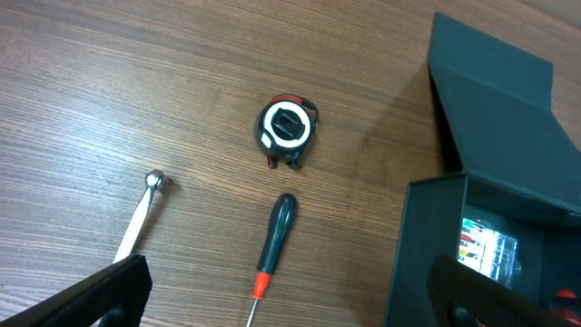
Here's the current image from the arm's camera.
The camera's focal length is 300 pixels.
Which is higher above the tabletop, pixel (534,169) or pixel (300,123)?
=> pixel (534,169)
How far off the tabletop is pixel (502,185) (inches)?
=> roughly 3.2 inches
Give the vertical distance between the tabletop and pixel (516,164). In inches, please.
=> roughly 2.7 inches
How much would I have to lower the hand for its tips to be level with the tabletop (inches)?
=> roughly 7.8 inches
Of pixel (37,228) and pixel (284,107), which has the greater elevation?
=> pixel (284,107)
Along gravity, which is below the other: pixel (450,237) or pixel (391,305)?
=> pixel (391,305)
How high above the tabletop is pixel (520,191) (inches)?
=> roughly 3.1 inches
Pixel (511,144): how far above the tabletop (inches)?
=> roughly 2.1 inches
